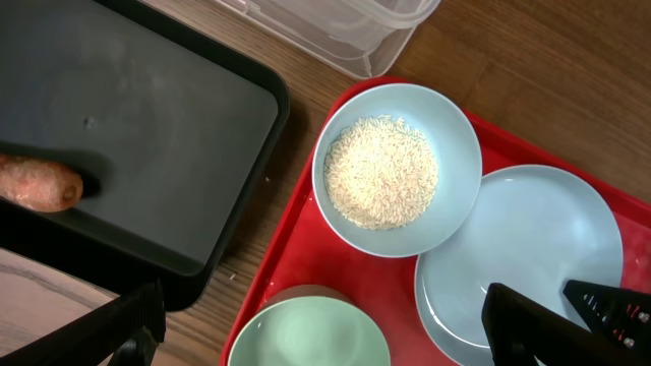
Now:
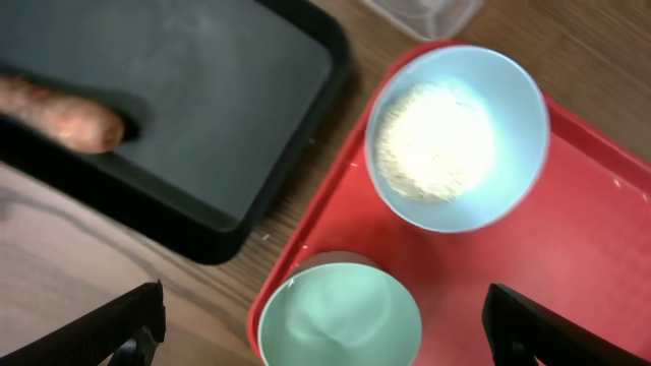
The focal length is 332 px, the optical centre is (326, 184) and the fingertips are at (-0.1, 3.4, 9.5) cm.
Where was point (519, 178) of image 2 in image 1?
[464, 198]
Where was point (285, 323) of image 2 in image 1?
[259, 363]
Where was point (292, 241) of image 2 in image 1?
[257, 278]
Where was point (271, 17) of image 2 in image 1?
[219, 71]
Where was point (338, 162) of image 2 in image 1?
[294, 197]
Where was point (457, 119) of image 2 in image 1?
[402, 148]
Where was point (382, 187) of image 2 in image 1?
[337, 219]
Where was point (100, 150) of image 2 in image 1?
[60, 208]
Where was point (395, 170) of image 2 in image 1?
[348, 202]
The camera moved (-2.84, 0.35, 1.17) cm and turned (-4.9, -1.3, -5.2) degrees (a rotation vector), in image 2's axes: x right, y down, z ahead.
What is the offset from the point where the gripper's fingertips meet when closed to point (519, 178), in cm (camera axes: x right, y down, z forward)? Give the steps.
Match in image 1: (464, 198)
Lens distortion: small
Corrected for the turn = (464, 198) rotated by (4.9, 1.3, 5.2) degrees = (472, 183)
Disparity in x = 472 - 519 = -47 px
Pixels from centre = 472 - 326 = 146 px
Depth = (focal length * move right - pixels from centre * move ahead) / disparity = (332 * (-2.84) - 146 * 1.17) / (-47) = (-942.88 - 170.82) / (-47) = -1113.7 / (-47) = 23.7 cm
Right of the camera ≈ 14.0 cm
Down from the camera ≈ -0.4 cm
Offset = (right, down, depth) - fingertips = (14.0, -0.4, 23.7) - (-0.1, 3.4, 9.5) = (14.1, -3.8, 14.2) cm
Between the fingers? no
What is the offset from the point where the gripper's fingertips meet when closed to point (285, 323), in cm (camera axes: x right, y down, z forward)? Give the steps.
Match in image 1: (259, 363)
Lens distortion: small
Corrected for the turn = (259, 363) rotated by (4.9, 1.3, 5.2) degrees = (255, 321)
Disparity in x = 255 - 285 = -30 px
Pixels from centre = 255 - 326 = -71 px
Depth = (focal length * move right - pixels from centre * move ahead) / disparity = (332 * (-2.84) - (-71) * 1.17) / (-30) = (-942.88 - (-83.07)) / (-30) = -859.81 / (-30) = 28.7 cm
Right of the camera ≈ -3.6 cm
Down from the camera ≈ 12.2 cm
Offset = (right, down, depth) - fingertips = (-3.6, 12.2, 28.7) - (-0.1, 3.4, 9.5) = (-3.5, 8.8, 19.2) cm
Between the fingers? no
